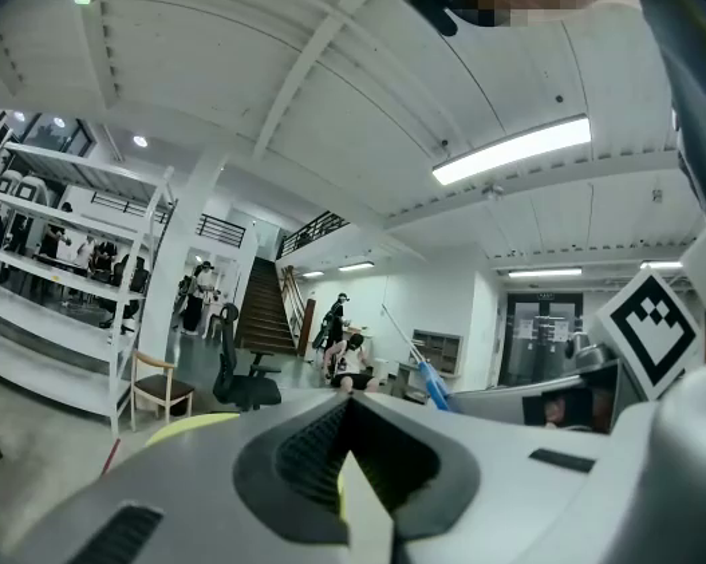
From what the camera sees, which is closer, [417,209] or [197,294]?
[417,209]

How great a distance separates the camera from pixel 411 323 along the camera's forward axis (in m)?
3.44

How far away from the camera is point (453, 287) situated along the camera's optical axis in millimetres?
3080

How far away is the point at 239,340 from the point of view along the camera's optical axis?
3.28 meters

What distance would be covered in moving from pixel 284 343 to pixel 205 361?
1.72 metres

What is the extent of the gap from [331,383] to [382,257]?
114.83 inches

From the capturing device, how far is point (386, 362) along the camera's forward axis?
302.4 cm

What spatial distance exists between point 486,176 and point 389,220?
143.1cm

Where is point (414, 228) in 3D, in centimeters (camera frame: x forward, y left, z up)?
(300.5, -94.3, 82.8)

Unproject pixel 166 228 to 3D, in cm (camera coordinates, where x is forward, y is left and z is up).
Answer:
(136.7, 162.0, 50.0)

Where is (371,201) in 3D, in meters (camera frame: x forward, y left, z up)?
(2.617, -0.252, 1.077)

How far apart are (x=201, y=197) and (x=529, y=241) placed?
164.42 inches

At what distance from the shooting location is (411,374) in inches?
121.61

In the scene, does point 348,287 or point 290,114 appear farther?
point 348,287

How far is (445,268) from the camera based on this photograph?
3.27m

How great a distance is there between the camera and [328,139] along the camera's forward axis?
173.5 centimetres

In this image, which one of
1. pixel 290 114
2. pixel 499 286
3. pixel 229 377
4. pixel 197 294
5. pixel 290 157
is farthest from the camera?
pixel 499 286

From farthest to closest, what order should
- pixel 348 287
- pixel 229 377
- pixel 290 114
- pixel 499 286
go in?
pixel 348 287 > pixel 499 286 > pixel 290 114 > pixel 229 377

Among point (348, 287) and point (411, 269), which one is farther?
point (348, 287)

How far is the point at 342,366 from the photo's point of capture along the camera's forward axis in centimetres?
251.4

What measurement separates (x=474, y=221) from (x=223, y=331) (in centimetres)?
312.0

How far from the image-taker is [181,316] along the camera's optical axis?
10.218ft

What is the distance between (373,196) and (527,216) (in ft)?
6.45
